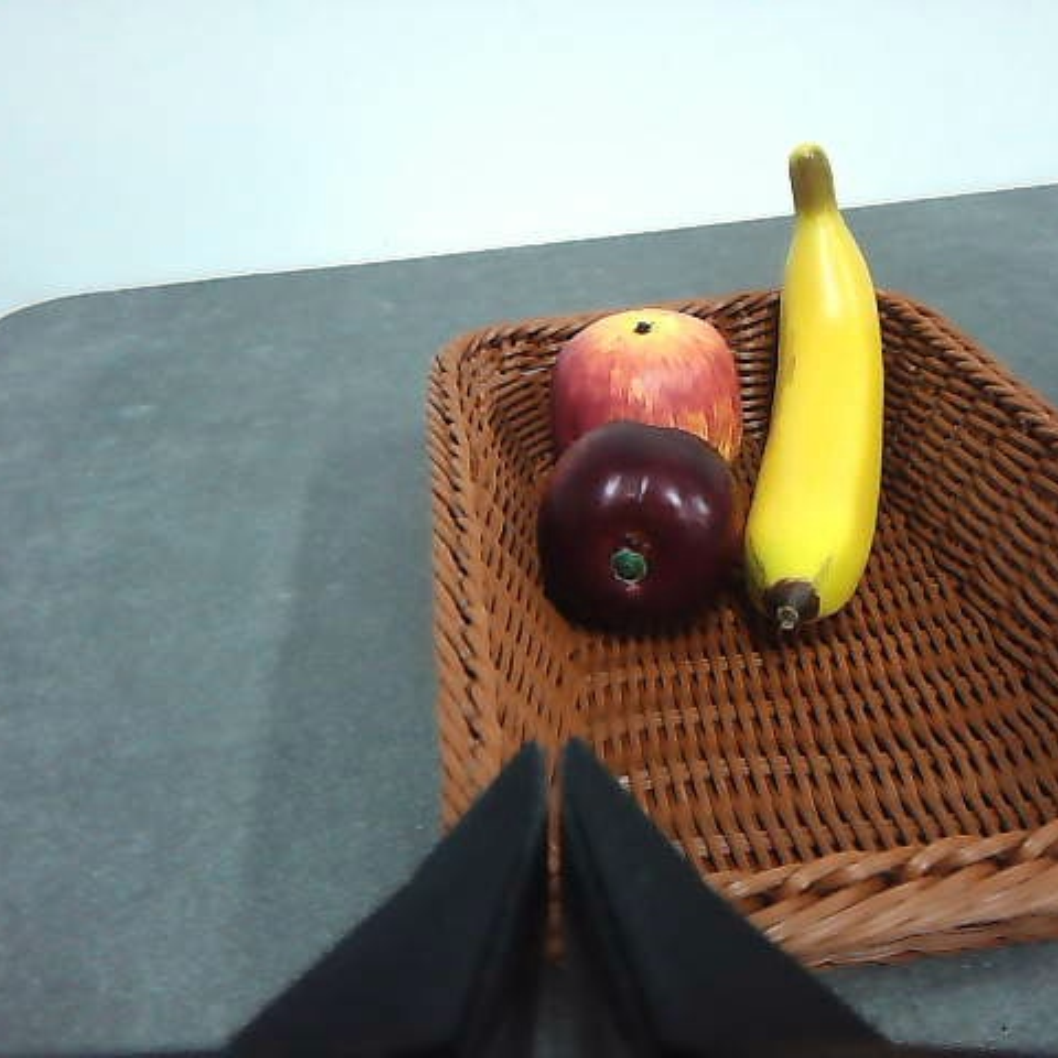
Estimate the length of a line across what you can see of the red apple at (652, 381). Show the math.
Physical span ≈ 6.5 cm
Endpoints: (554, 372), (738, 389)
Span in the image = √((738 - 554)² + (389 - 372)²) = 185 px
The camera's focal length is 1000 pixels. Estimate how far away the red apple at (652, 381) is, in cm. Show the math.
Distance from the camera = focal length · physical span / span in the image = 1000 · 6.5 / 185 = 35.1 cm
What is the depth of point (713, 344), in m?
0.350
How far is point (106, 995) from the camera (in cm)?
23.3
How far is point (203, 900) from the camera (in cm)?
25.3
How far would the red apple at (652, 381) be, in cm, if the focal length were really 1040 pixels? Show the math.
Distance from the camera = focal length · physical span / span in the image = 1040 · 6.5 / 185 = 36.5 cm
